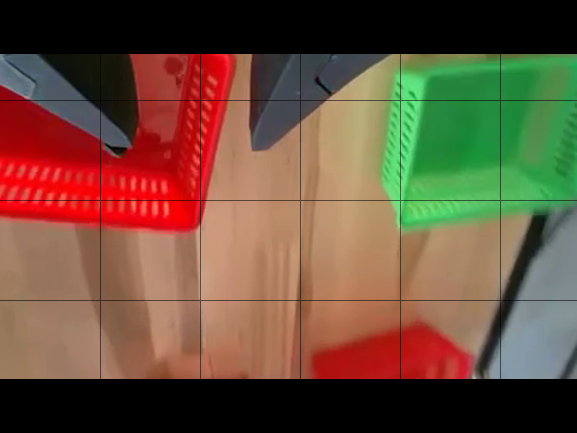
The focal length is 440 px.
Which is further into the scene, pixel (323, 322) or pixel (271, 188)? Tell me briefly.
Between pixel (323, 322) and pixel (271, 188), the more distant from the lens is pixel (323, 322).

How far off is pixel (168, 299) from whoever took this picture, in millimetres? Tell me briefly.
Relative to the camera, pixel (168, 299) sits at a depth of 363 millimetres.

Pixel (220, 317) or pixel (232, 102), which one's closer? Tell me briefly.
Of pixel (232, 102) and pixel (220, 317), nearest the camera position is pixel (232, 102).

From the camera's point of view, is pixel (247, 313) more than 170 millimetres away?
Yes.

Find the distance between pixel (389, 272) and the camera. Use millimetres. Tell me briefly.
The distance between the lens and pixel (389, 272) is 419 millimetres.

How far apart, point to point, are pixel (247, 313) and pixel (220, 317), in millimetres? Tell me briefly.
From pixel (247, 313) to pixel (220, 317) it is 25 millimetres.

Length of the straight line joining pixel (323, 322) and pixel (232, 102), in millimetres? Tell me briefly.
The 3D distance between pixel (323, 322) and pixel (232, 102) comes to 236 millimetres.

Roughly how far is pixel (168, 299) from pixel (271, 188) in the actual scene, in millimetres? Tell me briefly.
The direct distance between pixel (168, 299) and pixel (271, 188) works out to 130 millimetres.

